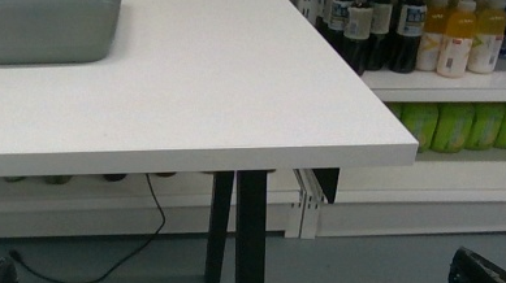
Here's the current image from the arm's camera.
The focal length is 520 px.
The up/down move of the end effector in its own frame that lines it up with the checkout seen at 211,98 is 12.6 centimetres down.
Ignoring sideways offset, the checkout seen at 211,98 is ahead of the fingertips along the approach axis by 36.0 centimetres.
